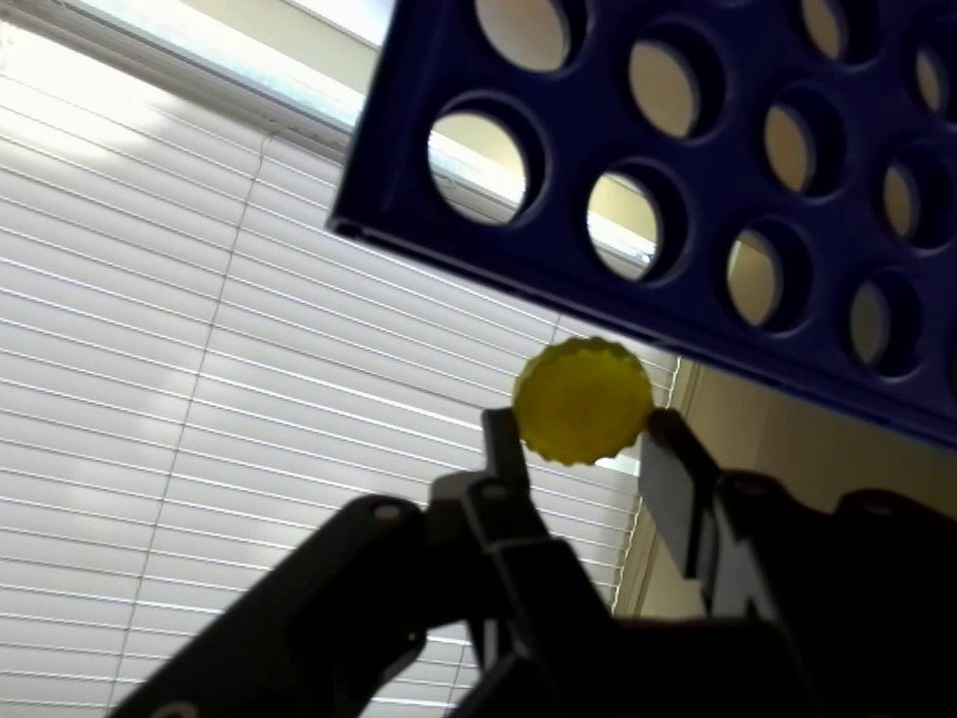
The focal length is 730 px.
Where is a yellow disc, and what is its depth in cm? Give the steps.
Location: (583, 390)
Endpoints: (516, 422), (647, 379)
Apparent size = √((647 - 516)² + (422 - 379)²) = 138 px
Actual size ≈ 3.0 cm
Distance from the camera = focal length · actual size / apparent size = 730 · 3.0 / 138 = 15.9 cm
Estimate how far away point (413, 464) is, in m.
0.704
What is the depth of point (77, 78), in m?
0.559
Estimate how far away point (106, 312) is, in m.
0.577
